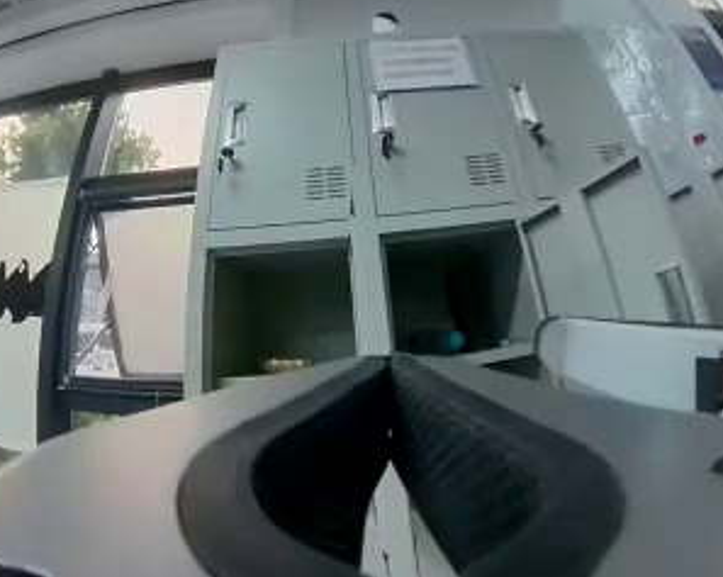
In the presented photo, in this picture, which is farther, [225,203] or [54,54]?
[54,54]

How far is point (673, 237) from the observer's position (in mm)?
347

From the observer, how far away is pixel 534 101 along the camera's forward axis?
0.642 meters

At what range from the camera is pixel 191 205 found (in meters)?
1.479

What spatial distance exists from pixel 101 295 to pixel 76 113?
103.5cm

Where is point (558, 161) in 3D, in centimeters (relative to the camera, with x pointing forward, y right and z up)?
(61.7, 38.1, 22.8)

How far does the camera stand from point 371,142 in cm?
63.4

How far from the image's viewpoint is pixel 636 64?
74.5cm

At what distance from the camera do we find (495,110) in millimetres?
640

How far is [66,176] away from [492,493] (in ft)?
6.876

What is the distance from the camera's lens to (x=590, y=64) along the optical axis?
657 millimetres

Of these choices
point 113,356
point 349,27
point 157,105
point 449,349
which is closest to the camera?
point 449,349

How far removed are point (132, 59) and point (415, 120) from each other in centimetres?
171.1

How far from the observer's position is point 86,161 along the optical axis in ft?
4.582

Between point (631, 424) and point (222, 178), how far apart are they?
67.9 centimetres

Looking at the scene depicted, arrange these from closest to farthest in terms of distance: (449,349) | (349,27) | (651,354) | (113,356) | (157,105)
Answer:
(651,354), (449,349), (349,27), (113,356), (157,105)

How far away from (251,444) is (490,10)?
1.785m

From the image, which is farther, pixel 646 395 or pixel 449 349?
pixel 449 349

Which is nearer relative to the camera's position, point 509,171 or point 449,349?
point 509,171

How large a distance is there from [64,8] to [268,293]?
1.768 m

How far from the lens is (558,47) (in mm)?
668

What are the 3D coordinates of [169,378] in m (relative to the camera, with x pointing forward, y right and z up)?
(1.287, -0.680, -0.345)

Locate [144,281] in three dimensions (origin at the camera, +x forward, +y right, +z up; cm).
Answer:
(145.4, -90.0, -0.5)
